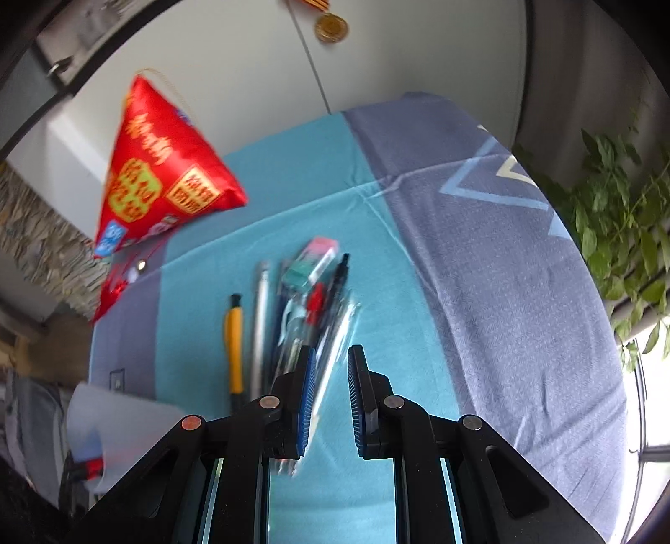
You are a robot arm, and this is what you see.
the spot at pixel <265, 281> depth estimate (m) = 0.20
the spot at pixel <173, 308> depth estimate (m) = 0.23
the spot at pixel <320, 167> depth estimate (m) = 0.25
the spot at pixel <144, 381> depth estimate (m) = 0.20
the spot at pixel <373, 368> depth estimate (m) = 0.16
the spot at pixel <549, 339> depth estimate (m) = 0.13
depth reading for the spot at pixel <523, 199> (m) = 0.17
